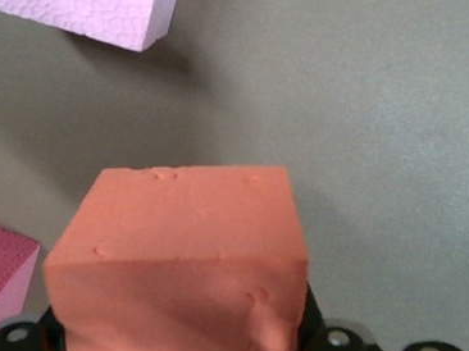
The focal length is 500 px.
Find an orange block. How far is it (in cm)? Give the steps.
Location: (177, 265)
Edge pixels: (49, 293), (305, 293)
Size in pixels = 305 − 49 = 256 px
Real size ≈ 5.7 cm
Distance from the camera = focal length × real size ÷ size in pixels = 500 × 5.7 ÷ 256 = 11.1 cm
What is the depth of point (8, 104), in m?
0.225
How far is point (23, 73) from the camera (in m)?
0.222
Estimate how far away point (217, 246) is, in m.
0.113
